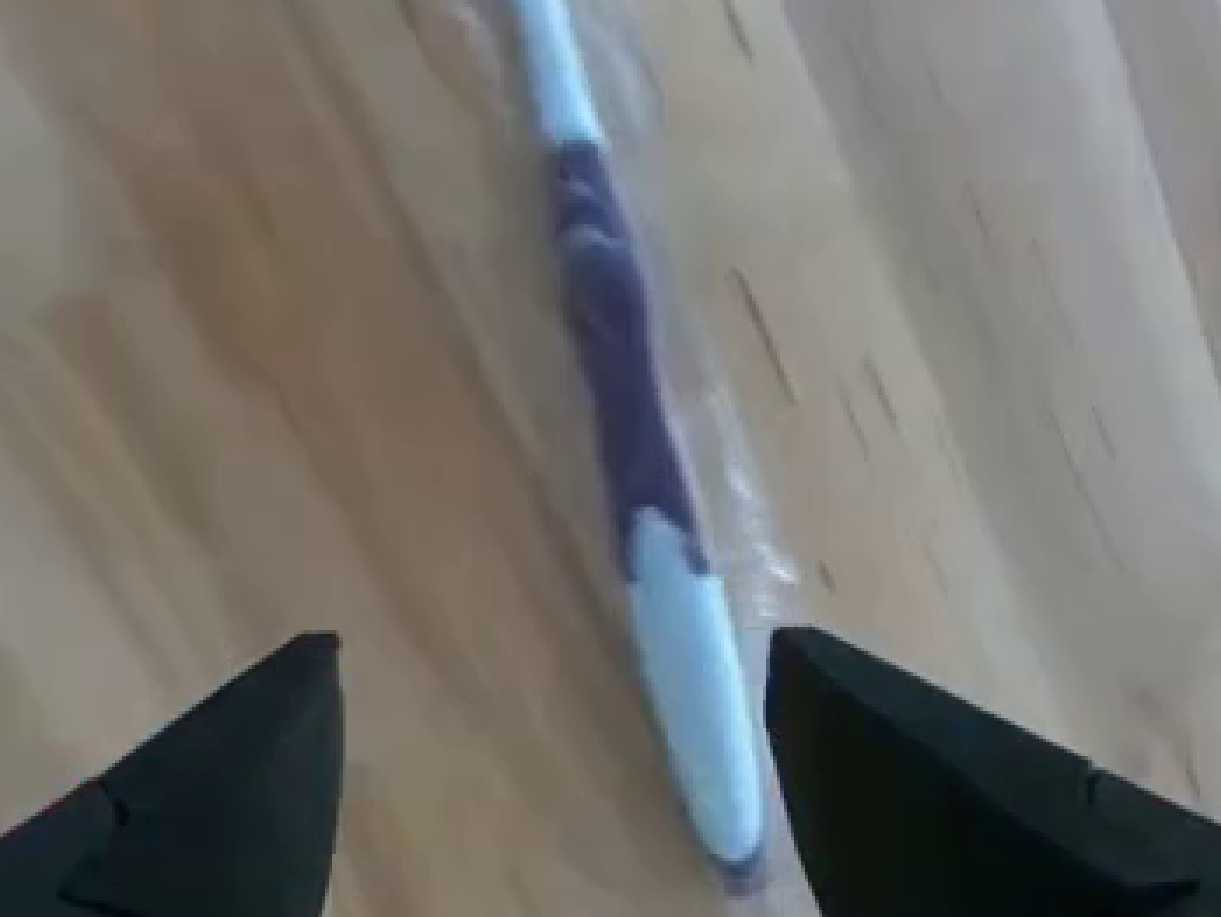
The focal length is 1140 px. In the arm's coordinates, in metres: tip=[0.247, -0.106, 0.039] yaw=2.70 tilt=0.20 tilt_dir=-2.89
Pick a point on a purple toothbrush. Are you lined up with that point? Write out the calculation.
Purple toothbrush: pixel (641, 407)
Spot straight below the gripper: (481, 516)
Offset right in the picture ≈ 0.023 m
Offset up in the picture ≈ 0.015 m
Picture right, in the arm's axes = (cos(yaw), sin(yaw)) = (cos(2.70), sin(2.70)) = (-0.904, 0.427)
Picture up, in the arm's axes = (-sin(yaw), cos(yaw)) = (-0.427, -0.904)
Move = offset right × picture right + offset up × picture up = 0.023 × (-0.904, 0.427) + 0.015 × (-0.427, -0.904) = (-0.027, -0.004) m
Target = tip + move = (0.247, -0.106) + (-0.027, -0.004) = (0.220, -0.110) m
Distance to move = √((-0.027)² + (-0.004)²) = 0.027 m
Lined up (within 0.02 m)? 0.027 ≥ 0.02, so no
